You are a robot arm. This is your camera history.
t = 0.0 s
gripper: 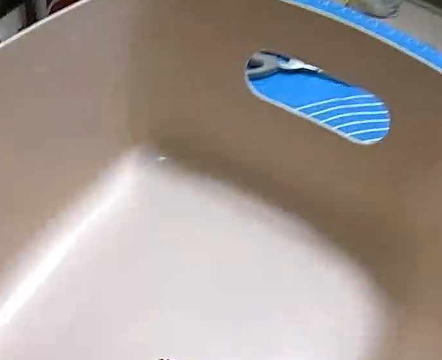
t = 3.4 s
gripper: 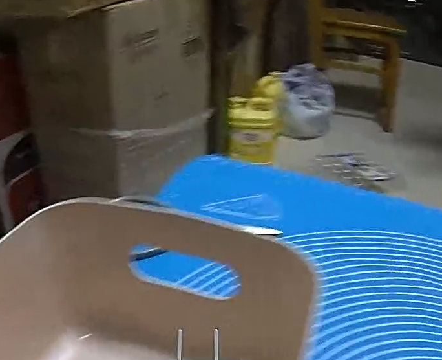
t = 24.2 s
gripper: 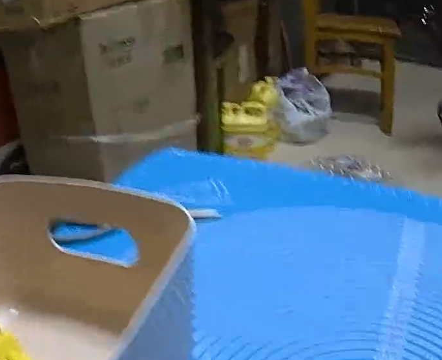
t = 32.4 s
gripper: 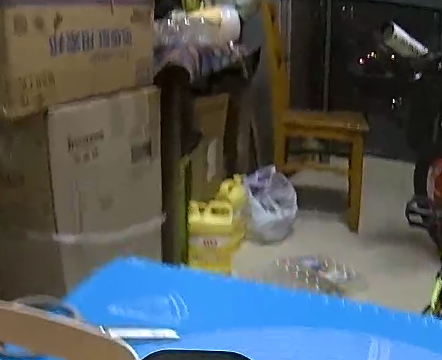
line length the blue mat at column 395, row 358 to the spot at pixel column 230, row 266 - 109.6 centimetres
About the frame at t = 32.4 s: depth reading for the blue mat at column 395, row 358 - 42.6 centimetres
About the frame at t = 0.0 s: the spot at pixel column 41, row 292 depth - 22.8 centimetres
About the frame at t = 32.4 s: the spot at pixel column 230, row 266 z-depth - 150.8 centimetres
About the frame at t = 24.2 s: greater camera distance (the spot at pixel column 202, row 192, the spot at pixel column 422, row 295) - The spot at pixel column 202, row 192
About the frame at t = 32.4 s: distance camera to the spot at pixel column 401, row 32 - 132.4 centimetres
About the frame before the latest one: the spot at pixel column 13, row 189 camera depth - 34.4 centimetres
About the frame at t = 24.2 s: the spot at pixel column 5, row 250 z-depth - 36.2 centimetres
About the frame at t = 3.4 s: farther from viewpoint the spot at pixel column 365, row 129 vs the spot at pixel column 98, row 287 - The spot at pixel column 365, row 129
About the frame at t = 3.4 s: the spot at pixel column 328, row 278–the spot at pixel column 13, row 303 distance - 28.0 centimetres
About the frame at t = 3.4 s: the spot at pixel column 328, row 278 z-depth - 44.0 centimetres
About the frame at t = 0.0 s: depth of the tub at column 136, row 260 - 25.1 centimetres
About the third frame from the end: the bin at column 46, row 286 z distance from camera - 33.3 centimetres
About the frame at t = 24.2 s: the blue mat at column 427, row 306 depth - 37.2 centimetres
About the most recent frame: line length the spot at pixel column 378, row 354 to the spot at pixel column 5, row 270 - 87.7 centimetres
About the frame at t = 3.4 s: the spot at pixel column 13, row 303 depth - 30.2 centimetres
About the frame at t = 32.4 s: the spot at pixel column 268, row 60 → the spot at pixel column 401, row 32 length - 72.2 centimetres
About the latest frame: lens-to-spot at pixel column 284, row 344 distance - 44.7 centimetres
